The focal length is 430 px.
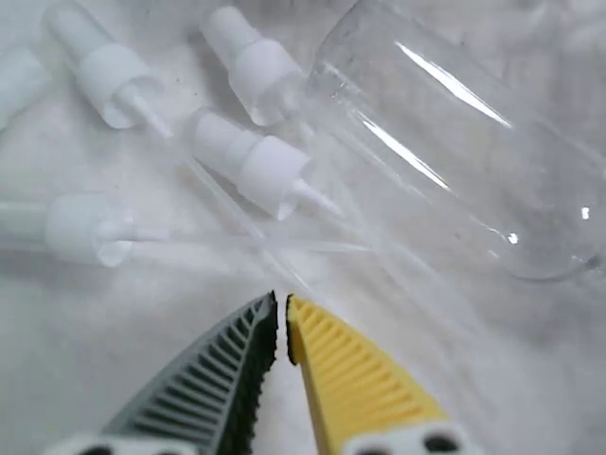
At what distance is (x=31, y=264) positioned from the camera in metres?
0.158

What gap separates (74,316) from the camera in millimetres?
158

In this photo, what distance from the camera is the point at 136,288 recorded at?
16.0 centimetres

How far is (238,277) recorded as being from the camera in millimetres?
162

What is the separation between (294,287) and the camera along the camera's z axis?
6.45 inches

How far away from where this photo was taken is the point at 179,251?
6.36 inches

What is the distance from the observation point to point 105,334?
0.157m

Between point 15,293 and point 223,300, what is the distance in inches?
2.96

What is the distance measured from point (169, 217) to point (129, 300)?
1.33 inches

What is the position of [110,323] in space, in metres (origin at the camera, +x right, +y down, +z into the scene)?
(-0.068, 0.037, 0.158)

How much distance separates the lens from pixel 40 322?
0.157 meters

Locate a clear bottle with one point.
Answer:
(454, 153)

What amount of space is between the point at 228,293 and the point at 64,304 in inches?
2.34

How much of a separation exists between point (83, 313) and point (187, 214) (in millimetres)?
51

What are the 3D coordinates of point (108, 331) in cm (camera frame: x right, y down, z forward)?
(-6.8, 3.9, 15.8)
